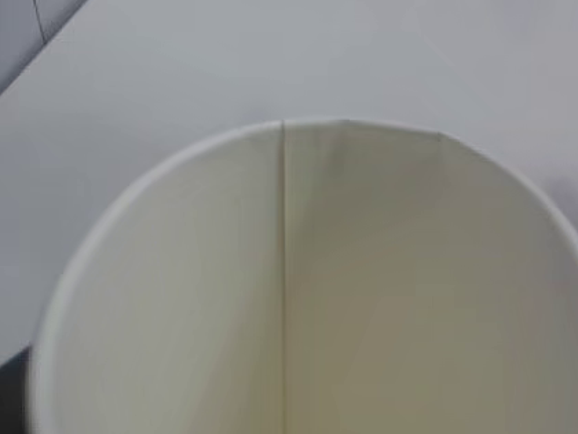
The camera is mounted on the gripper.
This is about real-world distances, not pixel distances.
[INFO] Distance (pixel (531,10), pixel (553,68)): 6.4cm.
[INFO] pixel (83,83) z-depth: 46.2cm.
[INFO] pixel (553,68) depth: 48.8cm.
